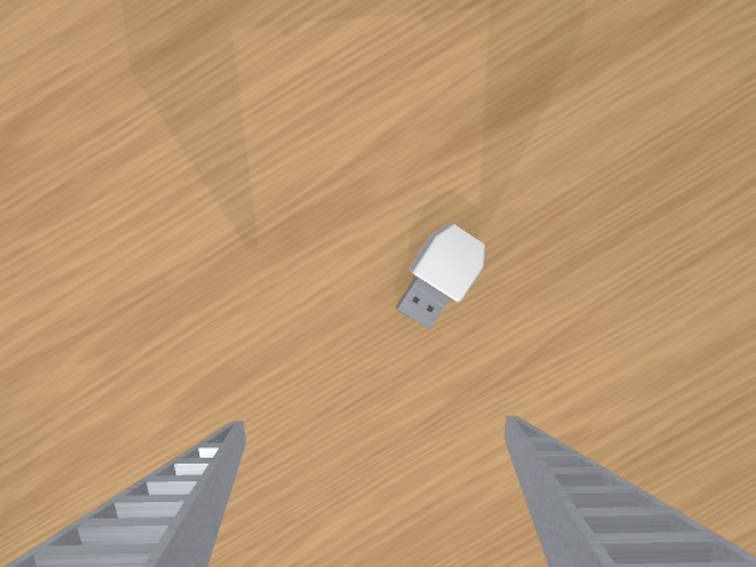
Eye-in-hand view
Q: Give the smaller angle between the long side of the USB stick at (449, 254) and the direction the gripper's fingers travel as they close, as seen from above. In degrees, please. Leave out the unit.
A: 57
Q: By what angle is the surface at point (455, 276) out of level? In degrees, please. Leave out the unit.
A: 0
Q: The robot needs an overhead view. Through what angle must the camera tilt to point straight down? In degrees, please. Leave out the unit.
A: 11
